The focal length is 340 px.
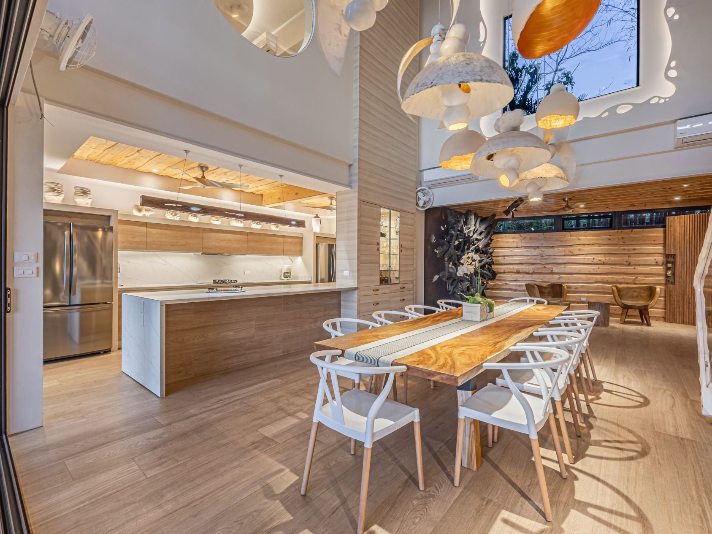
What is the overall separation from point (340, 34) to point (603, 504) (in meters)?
3.27

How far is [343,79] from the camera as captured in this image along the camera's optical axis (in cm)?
511

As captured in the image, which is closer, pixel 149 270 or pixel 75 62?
pixel 75 62

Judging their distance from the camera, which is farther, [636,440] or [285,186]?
[285,186]

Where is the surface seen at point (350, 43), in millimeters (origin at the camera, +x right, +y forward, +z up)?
(-83, 5373, 3516)

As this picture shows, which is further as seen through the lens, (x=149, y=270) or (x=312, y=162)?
(x=149, y=270)

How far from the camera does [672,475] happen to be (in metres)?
1.96

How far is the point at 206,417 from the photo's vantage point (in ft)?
8.99

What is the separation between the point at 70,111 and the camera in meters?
2.70

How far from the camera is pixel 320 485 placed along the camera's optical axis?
1904 millimetres

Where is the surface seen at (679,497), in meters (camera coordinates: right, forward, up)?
(1.71, 1.77, -1.21)

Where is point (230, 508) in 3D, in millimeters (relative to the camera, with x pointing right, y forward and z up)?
(-628, 1735, -1211)

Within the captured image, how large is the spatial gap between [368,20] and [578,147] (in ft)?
15.3

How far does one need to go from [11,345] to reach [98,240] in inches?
91.0

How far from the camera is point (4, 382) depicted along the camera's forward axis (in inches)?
95.7

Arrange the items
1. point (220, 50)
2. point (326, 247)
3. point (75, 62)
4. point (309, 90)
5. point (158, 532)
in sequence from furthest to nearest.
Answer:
point (326, 247) > point (309, 90) > point (220, 50) > point (75, 62) > point (158, 532)

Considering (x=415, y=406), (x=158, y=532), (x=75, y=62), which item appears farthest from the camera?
(x=415, y=406)

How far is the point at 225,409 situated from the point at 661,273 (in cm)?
908

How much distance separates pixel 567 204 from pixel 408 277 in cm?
337

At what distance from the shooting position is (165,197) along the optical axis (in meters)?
5.84

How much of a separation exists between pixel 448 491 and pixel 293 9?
3.31m

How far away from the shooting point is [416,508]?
5.62ft

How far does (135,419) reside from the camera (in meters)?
2.69
